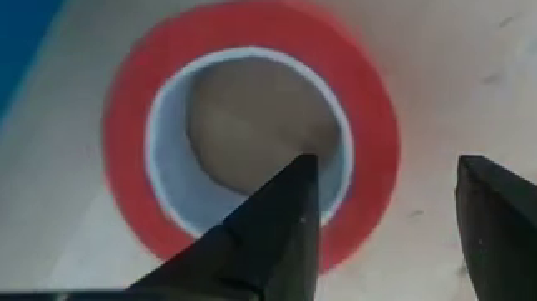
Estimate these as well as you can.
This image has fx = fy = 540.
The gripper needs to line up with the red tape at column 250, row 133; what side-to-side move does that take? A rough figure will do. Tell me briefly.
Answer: That's 30mm left.
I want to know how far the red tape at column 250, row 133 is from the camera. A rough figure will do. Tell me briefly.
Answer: Maybe 131mm.
